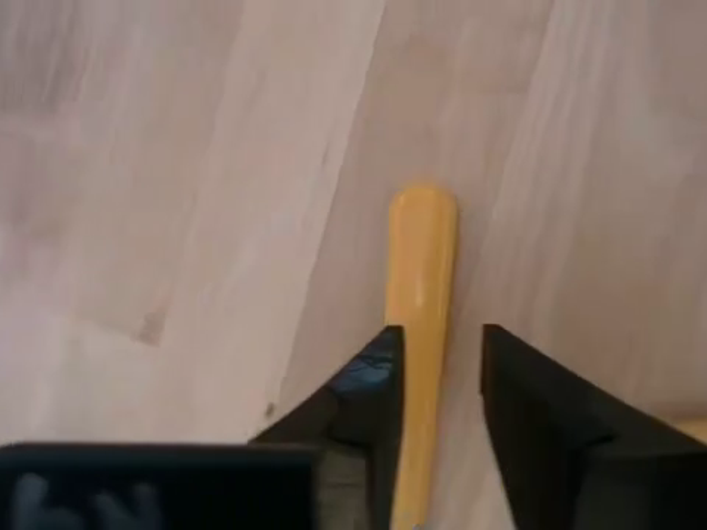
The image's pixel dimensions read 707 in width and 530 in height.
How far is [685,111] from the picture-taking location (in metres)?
0.113

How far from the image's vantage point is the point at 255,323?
0.150m

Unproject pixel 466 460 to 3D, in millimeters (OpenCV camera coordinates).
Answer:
(31, 53, 128)

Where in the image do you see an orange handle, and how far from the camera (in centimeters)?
[419,243], 12.6 centimeters

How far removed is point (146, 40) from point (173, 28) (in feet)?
0.034

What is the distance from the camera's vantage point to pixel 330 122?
0.467 feet

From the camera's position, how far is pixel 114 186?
16.6cm

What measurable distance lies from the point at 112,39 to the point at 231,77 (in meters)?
0.048

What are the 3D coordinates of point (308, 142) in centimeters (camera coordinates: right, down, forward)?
(-1.3, -3.7, 14.4)

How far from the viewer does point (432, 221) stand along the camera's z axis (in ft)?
0.412

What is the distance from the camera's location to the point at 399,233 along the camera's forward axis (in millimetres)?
129

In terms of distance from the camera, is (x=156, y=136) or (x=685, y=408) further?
(x=156, y=136)

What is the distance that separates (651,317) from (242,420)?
12.2cm

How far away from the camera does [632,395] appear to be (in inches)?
4.63

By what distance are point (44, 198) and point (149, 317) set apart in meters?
0.059

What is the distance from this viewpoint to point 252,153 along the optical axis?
0.492 feet

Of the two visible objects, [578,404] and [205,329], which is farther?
[205,329]

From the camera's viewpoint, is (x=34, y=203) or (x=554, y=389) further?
(x=34, y=203)
